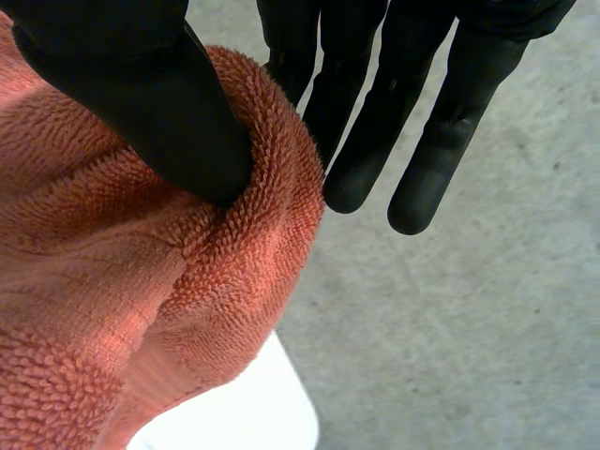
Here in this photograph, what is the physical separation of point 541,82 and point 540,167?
13.7 centimetres

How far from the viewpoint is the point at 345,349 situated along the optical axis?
738 mm

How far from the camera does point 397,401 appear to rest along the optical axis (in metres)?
0.716

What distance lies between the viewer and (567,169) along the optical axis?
592 mm

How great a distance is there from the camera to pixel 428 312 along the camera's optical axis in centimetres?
68.1

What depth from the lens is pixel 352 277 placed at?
71.9 centimetres

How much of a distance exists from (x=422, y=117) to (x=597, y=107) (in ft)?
0.855

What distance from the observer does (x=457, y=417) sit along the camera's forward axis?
2.245 ft

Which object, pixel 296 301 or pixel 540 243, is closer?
pixel 540 243

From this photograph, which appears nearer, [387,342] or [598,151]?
[598,151]

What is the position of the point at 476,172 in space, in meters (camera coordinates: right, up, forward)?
(0.310, 0.086, 0.633)

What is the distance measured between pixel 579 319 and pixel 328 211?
461 mm

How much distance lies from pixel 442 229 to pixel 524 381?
30.1 centimetres

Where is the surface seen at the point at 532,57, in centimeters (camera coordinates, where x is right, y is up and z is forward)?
(38.1, 26.6, 59.1)

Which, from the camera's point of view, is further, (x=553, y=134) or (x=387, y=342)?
(x=387, y=342)

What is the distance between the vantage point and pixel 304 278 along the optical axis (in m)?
0.747

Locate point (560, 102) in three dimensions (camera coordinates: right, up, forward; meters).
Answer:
(0.422, 0.191, 0.586)

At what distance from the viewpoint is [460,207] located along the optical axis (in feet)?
2.122

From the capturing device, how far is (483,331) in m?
0.656

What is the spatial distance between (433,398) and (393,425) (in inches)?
3.94

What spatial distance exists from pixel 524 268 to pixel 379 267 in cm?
24.5
